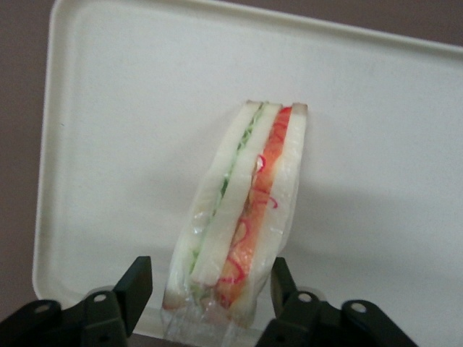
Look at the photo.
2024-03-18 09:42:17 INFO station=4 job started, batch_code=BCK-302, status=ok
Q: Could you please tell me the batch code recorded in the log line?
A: The batch code is BCK-302.
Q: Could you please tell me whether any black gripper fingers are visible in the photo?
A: Yes, two black gripper fingers are visible at the bottom edge.
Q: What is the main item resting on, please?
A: A white tray
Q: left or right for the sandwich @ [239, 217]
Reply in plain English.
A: Relative to my fingers, the sandwich @ [239, 217] is on my right.
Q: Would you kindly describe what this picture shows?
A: A sandwich in clear wrapping lies on a white tray, with two black gripper fingers reaching in from below.
